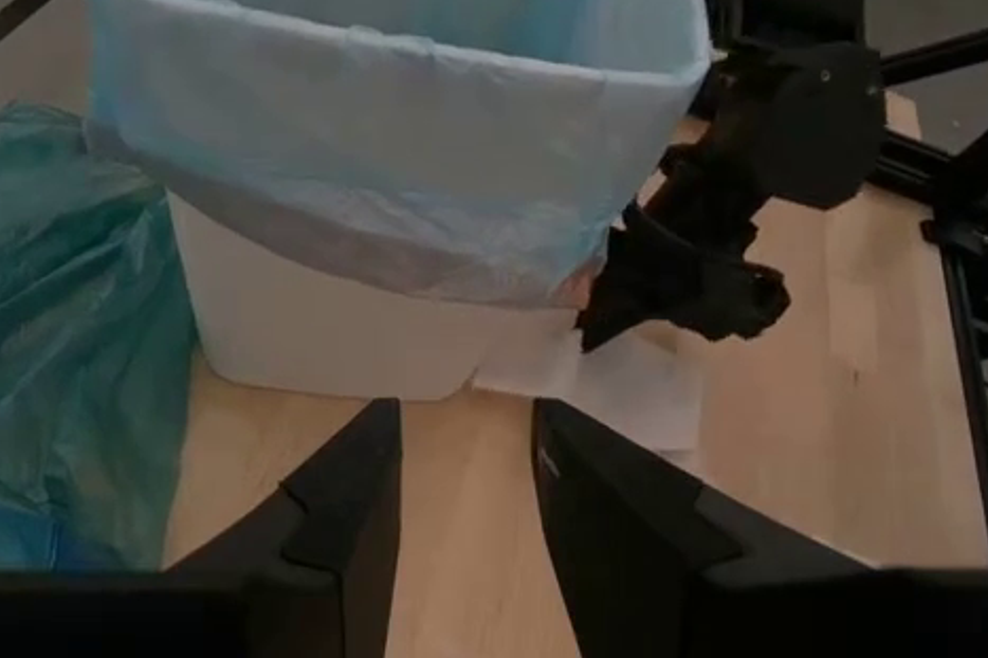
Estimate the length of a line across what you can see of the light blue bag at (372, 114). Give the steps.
Actual size ≈ 20.1 cm
Edge pixels: (92, 114), (682, 114)
Size in the image = 682 − 92 = 590 px
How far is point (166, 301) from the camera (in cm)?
44.2
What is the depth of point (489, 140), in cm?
22.5
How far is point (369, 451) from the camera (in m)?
0.083
